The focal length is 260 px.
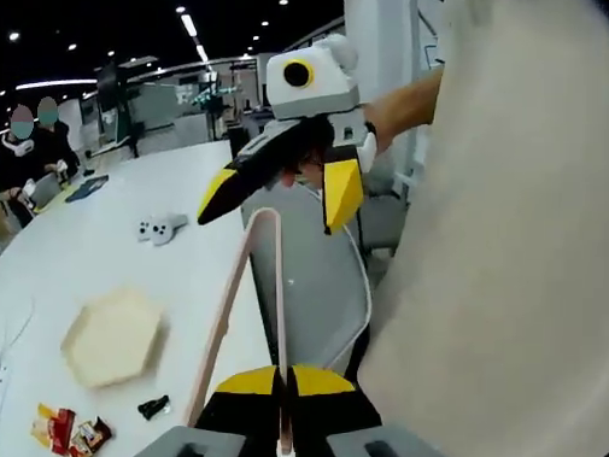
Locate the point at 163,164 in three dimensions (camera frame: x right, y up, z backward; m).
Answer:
(-0.773, 0.370, -1.238)

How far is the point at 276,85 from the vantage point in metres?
0.199

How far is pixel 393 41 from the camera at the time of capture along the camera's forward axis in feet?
5.567

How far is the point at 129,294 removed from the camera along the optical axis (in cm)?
38.7

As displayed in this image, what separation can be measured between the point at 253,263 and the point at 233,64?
569.3cm

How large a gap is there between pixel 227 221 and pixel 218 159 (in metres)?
0.675

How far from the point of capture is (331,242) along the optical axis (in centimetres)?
36.5

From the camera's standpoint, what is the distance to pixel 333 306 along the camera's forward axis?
12.12 inches

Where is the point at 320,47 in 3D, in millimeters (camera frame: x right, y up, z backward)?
(17, 156, -180)

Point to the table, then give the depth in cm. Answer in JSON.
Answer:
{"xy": [81, 276], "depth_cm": 44.8}

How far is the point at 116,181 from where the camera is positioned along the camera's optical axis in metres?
1.079

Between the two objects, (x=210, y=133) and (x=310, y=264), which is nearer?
(x=310, y=264)

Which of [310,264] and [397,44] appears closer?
[310,264]

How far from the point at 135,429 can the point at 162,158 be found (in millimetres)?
1519

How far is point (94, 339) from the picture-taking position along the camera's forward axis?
306 millimetres

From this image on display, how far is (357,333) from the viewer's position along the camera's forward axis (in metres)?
0.242

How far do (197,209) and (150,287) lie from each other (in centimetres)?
34.9

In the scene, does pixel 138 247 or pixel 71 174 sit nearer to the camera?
pixel 138 247
